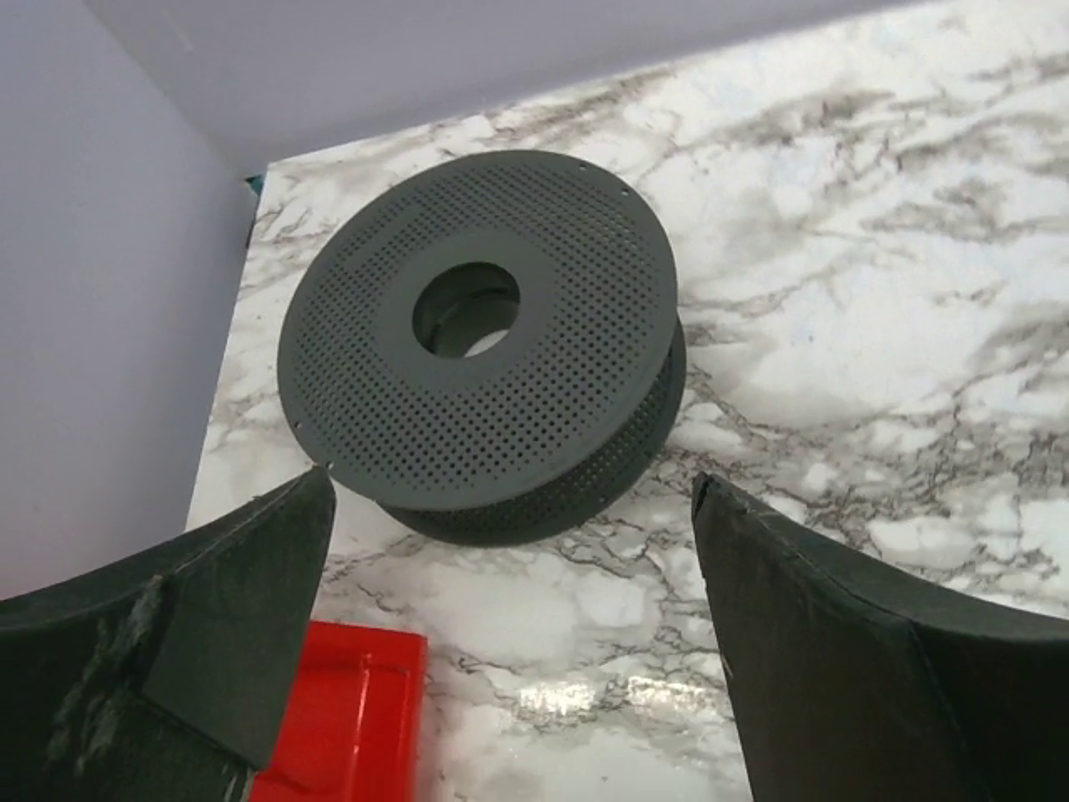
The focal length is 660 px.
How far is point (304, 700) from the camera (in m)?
0.31
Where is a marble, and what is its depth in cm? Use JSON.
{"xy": [856, 182], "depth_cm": 36.5}
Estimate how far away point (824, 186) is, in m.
0.37
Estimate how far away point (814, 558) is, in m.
0.10
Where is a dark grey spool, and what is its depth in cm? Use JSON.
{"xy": [498, 446], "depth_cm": 27.5}
